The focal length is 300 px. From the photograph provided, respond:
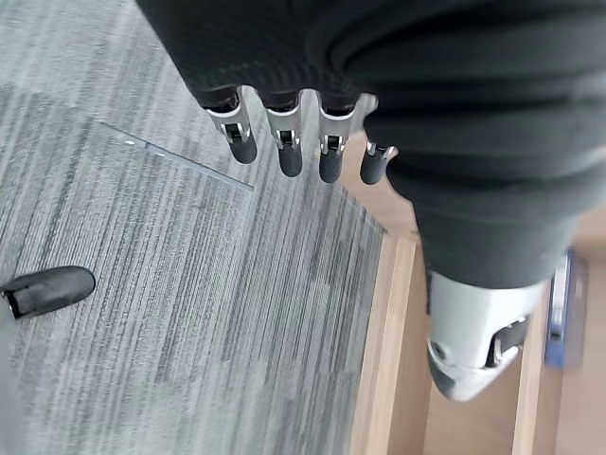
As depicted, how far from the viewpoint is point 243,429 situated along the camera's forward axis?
2.306 feet

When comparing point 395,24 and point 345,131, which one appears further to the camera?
point 345,131

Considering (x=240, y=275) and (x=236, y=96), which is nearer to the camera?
(x=236, y=96)

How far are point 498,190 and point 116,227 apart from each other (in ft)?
2.003

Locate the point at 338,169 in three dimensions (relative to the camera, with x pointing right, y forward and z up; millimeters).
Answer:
(17, 177, 45)

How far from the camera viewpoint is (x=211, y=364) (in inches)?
25.52

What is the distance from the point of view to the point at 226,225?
25.80 inches

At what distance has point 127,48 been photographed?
0.527 metres

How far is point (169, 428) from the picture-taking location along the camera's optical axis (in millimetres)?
600

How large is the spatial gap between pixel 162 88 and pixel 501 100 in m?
0.663

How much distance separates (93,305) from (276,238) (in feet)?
1.269

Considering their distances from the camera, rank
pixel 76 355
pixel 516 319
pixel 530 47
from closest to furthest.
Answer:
1. pixel 530 47
2. pixel 516 319
3. pixel 76 355

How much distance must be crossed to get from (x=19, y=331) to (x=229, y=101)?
0.572m

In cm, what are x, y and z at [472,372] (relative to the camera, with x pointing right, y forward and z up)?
(3.9, 7.2, -3.1)

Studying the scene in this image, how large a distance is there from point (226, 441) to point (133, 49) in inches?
32.26

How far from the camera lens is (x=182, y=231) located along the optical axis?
0.598 meters

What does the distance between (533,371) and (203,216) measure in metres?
0.759

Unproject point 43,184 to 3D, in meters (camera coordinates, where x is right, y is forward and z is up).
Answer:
(-0.420, 0.466, 0.095)

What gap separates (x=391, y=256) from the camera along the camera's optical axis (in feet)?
3.168

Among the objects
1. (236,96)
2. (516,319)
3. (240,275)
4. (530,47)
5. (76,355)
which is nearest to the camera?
(530,47)

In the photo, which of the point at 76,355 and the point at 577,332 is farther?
the point at 577,332

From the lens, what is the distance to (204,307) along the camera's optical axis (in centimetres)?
63.3

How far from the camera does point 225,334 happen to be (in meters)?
0.666
